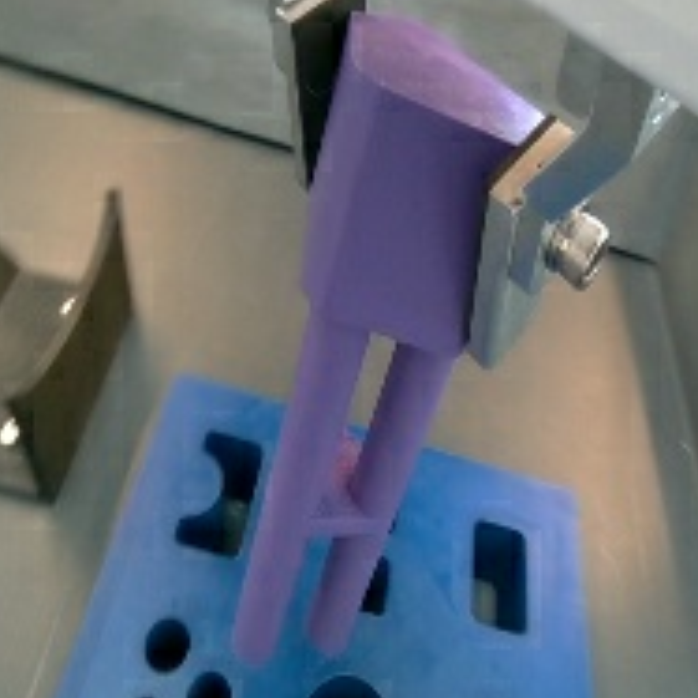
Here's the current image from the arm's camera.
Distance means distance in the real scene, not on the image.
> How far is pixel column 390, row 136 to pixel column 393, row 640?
That's roughly 7.8 inches.
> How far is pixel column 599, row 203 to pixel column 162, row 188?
That's roughly 14.7 inches.
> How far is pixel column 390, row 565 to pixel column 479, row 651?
That's roughly 2.0 inches.
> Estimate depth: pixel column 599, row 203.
The camera is 20.0 inches from pixel column 599, row 203.
